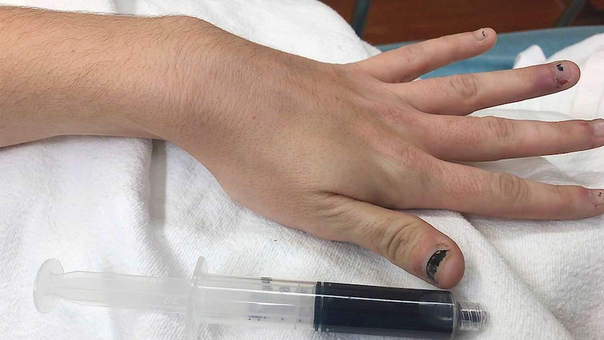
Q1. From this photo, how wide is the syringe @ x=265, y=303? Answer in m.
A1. The syringe @ x=265, y=303: about 0.019 meters.

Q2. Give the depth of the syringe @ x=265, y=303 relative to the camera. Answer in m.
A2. 0.313 meters from the camera.

